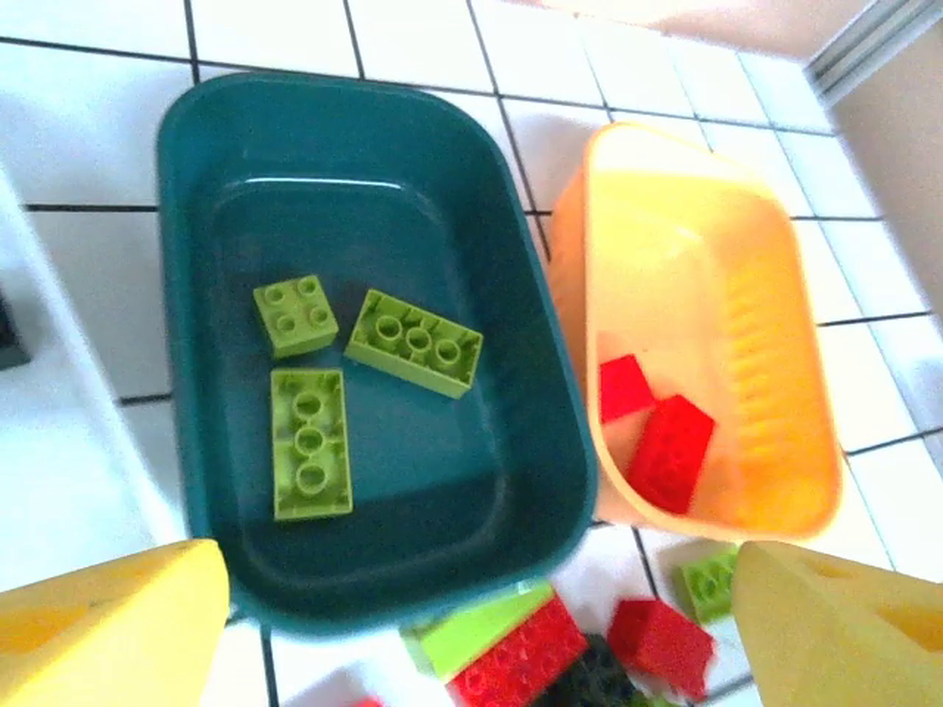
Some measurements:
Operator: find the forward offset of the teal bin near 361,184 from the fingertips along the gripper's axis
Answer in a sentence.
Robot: The approach depth from the fingertips to the teal bin is about 275 millimetres.
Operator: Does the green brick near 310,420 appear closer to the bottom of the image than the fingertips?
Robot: No.
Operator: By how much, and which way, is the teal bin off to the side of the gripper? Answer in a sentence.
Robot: The arm's lateral step to align the jaws with the teal bin is 65 millimetres to the left.
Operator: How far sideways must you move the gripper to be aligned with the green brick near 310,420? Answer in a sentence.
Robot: The lateral move that lines the hand up with the green brick near 310,420 is 72 millimetres to the left.
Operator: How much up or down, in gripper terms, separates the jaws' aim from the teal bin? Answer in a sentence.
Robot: In the tool frame, the up-or-down offset from the tool line to the teal bin is 12 millimetres up.
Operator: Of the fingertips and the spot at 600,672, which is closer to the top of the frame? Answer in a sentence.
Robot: The fingertips are closer to the top edge than the spot at 600,672.
